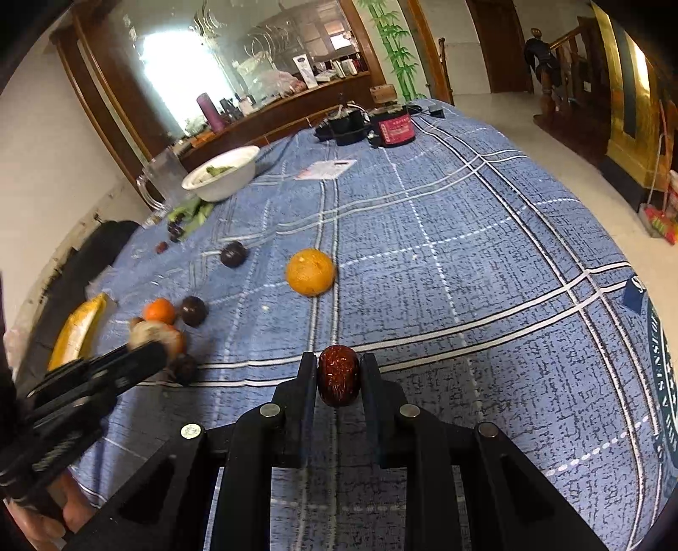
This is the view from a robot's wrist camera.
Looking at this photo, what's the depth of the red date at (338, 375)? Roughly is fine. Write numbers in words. Eleven centimetres
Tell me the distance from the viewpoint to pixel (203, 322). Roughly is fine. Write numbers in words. Twenty-one centimetres
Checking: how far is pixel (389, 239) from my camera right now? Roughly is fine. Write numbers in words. Nineteen centimetres
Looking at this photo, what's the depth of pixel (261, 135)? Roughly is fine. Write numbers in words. Ninety-five centimetres
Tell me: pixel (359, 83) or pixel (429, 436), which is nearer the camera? Pixel (429, 436)
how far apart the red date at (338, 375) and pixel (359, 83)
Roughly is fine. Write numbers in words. One hundred eight centimetres
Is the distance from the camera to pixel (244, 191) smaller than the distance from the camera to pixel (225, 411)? No
